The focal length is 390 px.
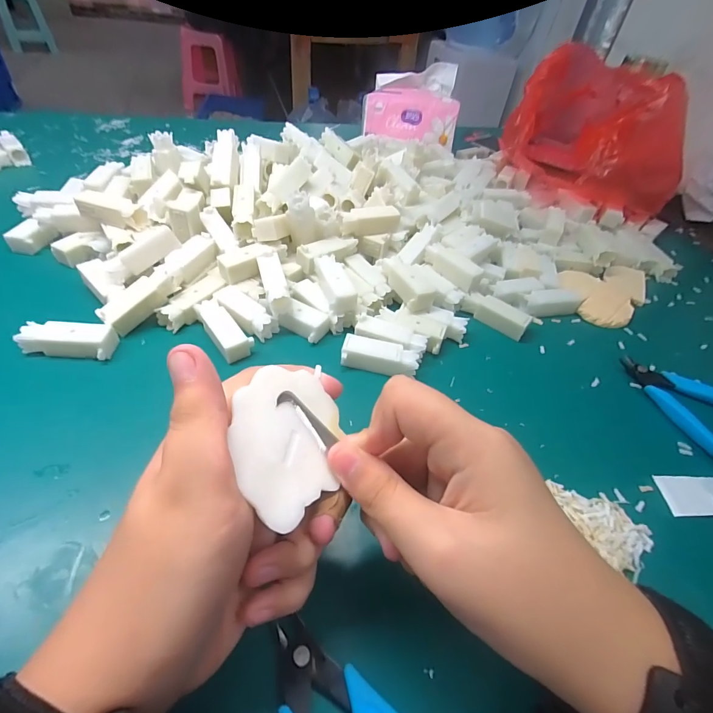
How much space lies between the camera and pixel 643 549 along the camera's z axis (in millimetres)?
233

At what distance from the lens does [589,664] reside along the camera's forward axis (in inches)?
4.73

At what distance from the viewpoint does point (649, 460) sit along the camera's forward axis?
11.27 inches

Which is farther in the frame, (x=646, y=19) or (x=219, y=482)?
(x=646, y=19)

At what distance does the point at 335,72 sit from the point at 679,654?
2470 mm

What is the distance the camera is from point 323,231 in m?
0.373

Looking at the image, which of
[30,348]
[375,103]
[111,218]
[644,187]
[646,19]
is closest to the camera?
[30,348]

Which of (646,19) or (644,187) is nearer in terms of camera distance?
(644,187)

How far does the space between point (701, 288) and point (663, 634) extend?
0.468m

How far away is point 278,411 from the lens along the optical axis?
0.164 metres

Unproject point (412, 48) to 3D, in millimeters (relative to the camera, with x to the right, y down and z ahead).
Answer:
(277, -1518, 1906)

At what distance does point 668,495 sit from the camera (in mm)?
262

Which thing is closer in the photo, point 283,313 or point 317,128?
point 283,313

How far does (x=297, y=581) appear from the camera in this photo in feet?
0.524

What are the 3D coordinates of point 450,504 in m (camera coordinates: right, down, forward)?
(0.036, 0.057, 0.149)

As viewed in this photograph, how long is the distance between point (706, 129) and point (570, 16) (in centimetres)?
91.7

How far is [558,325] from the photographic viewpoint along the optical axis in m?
0.379

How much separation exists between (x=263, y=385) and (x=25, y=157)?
1.894 feet

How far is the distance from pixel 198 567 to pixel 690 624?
0.168 m

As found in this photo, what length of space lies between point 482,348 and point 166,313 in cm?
27.0

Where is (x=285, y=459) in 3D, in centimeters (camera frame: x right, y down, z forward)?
(-2.9, 4.2, 15.6)

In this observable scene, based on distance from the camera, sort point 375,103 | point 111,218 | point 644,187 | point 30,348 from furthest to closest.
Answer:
point 375,103 > point 644,187 > point 111,218 > point 30,348

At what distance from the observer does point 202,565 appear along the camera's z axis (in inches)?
4.78
